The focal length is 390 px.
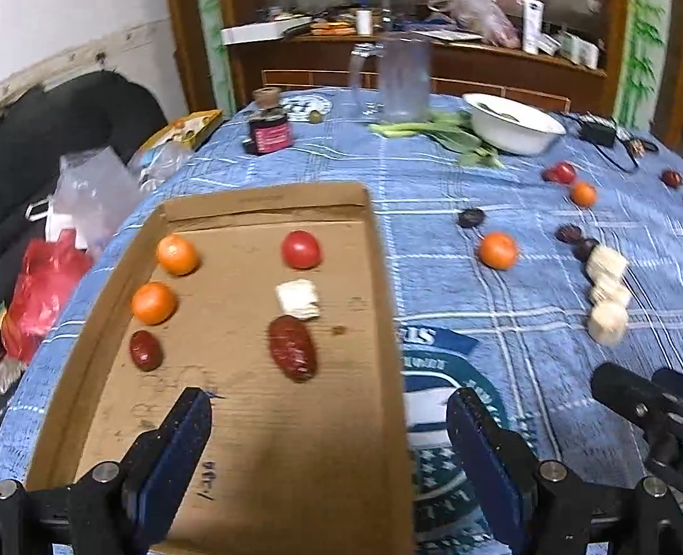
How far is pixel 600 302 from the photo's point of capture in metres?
0.258

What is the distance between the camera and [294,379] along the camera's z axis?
0.739 feet

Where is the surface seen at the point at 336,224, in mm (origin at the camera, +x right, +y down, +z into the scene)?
(-5, -50, 358)

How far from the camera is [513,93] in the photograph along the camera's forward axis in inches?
35.87

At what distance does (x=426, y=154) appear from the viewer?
1.550 ft

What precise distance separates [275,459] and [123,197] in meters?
0.716

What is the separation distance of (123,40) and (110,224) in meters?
1.058

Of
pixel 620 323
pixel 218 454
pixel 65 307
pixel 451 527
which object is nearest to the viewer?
pixel 451 527

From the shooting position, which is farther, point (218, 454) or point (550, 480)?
point (218, 454)

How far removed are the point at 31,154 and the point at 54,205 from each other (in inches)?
15.53

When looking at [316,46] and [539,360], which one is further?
[316,46]

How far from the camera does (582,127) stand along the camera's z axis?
0.550 meters

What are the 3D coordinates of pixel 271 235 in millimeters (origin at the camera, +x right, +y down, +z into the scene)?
(-64, -39, 348)

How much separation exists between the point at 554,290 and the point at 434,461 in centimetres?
18.1

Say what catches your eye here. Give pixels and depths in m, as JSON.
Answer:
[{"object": "small red date", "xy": [145, 350], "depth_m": 0.230}, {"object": "tomato", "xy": [301, 249], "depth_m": 0.296}, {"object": "cardboard tray", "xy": [232, 494], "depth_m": 0.176}, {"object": "pale cube", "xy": [298, 299], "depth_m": 0.250}, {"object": "large date", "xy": [293, 349], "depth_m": 0.223}]

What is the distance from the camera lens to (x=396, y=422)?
0.186m

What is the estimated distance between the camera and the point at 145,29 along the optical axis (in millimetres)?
1227

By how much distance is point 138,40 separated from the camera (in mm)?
1216
